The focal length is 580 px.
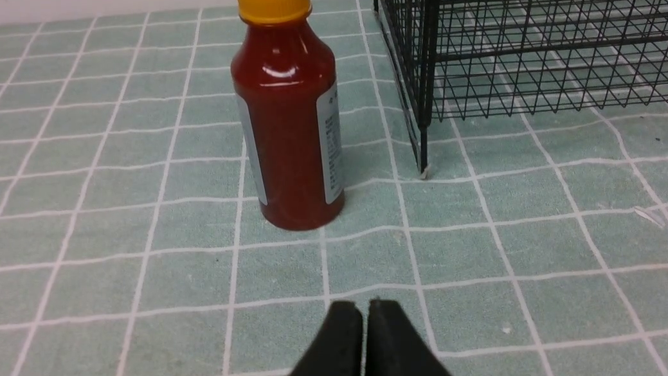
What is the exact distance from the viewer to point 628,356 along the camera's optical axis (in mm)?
257

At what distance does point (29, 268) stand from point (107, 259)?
0.132ft

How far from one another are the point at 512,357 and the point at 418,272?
0.064 metres

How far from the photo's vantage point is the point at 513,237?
0.315 meters

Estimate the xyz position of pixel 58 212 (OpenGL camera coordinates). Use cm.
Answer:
(-16.1, -1.4, -34.8)

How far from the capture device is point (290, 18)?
0.254m

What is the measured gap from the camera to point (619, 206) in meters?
0.329

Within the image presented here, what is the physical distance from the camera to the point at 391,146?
15.04 inches

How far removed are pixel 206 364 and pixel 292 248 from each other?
0.079 metres

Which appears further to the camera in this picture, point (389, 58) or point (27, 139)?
point (389, 58)

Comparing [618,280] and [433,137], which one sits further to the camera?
[433,137]

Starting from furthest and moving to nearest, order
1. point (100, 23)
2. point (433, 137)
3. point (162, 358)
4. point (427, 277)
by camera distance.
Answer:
point (100, 23) → point (433, 137) → point (427, 277) → point (162, 358)

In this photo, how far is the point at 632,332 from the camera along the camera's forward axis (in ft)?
0.873

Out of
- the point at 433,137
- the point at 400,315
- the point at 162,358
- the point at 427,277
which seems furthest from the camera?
the point at 433,137

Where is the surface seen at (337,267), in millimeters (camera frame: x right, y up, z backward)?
(2, -42, -305)

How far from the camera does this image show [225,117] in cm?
41.7

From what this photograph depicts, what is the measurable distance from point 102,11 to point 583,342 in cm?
49.3

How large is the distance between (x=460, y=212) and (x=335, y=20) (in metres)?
0.267

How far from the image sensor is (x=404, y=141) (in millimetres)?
386

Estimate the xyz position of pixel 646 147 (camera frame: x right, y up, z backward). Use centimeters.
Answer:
(20.0, 2.6, -36.9)

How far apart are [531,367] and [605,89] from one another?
0.250m

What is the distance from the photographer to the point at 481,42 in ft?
1.582

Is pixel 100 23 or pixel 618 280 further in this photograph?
pixel 100 23
